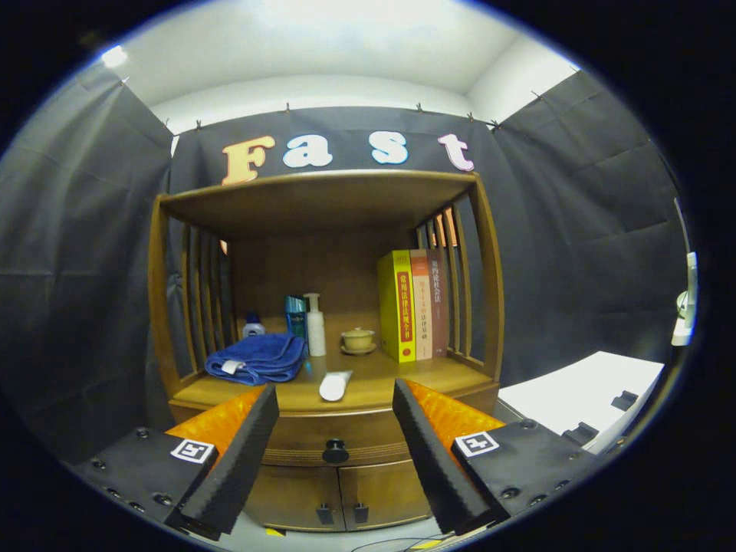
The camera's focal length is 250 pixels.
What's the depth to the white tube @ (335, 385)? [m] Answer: The white tube @ (335, 385) lies at roughly 0.352 meters from the camera.
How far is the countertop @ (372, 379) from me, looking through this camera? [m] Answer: From the viewpoint of this photo, the countertop @ (372, 379) is 0.434 meters away.
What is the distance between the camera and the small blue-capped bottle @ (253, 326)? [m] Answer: The small blue-capped bottle @ (253, 326) sits 0.593 meters from the camera.
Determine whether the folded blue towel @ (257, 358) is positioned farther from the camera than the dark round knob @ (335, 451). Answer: Yep.
